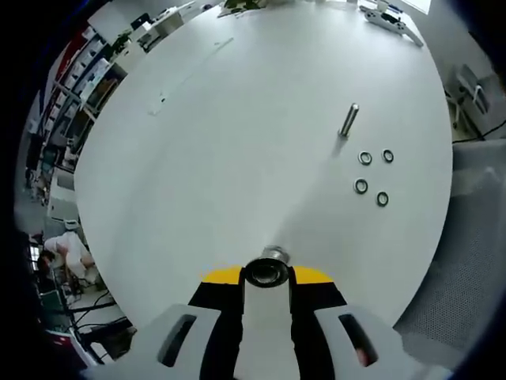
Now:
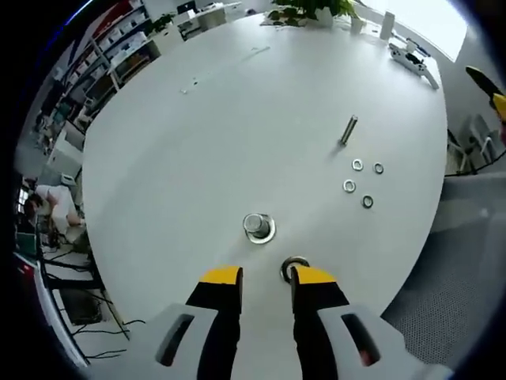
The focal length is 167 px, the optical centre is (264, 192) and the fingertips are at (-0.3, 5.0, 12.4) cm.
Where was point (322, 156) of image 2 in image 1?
[324, 154]
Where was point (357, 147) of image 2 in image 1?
[360, 136]
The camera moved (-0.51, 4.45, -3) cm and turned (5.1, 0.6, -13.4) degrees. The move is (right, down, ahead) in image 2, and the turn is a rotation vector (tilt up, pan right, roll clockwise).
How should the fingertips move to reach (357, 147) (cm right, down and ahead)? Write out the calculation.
Same point in image 1: (360, 136)
Lens distortion: large, but it has little effect on this depth
Corrected for the turn = (360, 136) rotated by (-5.1, -0.6, 13.4) degrees = (364, 175)
Shift in y = 175 - 147 = 28 px
Pixels from centre = 175 - 192 = -17 px
Depth = (focal length * move down - pixels from centre * move ahead) / shift = (167 * 4.45 - (-17) * (-3)) / 28 = (743.15 - 51) / 28 = 692.15 / 28 = 24.7 cm
Right of the camera ≈ 15.9 cm
Down from the camera ≈ -7.7 cm
From the fingertips = (right, down, depth) - fingertips = (15.9, -7.7, 24.7) - (-0.3, 5.0, 12.4) = (16.2, -12.7, 12.3) cm
Would the fingertips close on that exact spot? no
